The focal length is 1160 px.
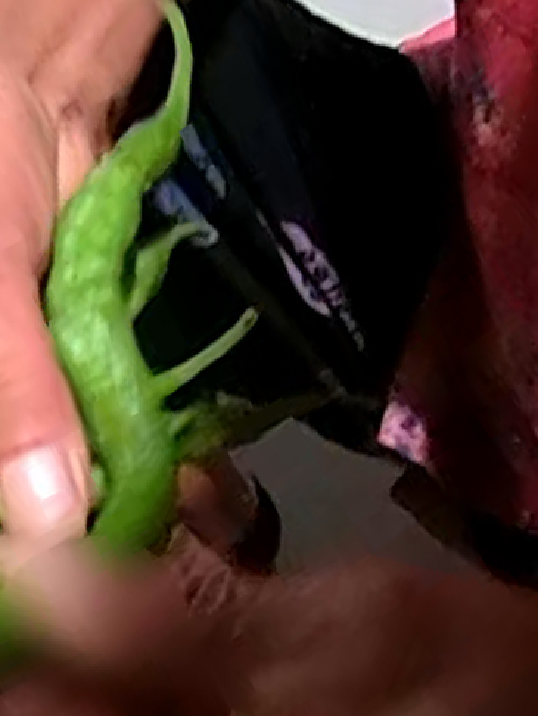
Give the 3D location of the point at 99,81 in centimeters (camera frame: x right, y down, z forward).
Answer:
(-4.1, -6.6, 28.6)

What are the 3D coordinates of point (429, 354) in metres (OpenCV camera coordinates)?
(0.063, -0.001, 0.464)

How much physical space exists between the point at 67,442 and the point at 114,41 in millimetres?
132

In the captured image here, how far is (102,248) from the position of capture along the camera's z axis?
23.8 cm

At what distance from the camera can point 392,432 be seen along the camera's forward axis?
48.3cm

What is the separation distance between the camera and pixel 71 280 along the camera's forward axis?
0.763ft

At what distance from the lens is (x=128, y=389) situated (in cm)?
23.0

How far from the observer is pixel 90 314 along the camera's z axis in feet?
0.761

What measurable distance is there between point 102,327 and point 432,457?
0.272 meters

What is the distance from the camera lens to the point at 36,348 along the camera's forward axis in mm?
207

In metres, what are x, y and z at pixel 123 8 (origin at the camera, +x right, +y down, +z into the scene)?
(-0.038, -0.090, 0.308)

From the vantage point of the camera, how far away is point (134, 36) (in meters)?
0.312

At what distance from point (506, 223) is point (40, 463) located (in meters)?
0.203

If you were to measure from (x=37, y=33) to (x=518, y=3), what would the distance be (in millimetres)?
136

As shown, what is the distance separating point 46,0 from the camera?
0.274 meters

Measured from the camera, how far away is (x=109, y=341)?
23.2 cm
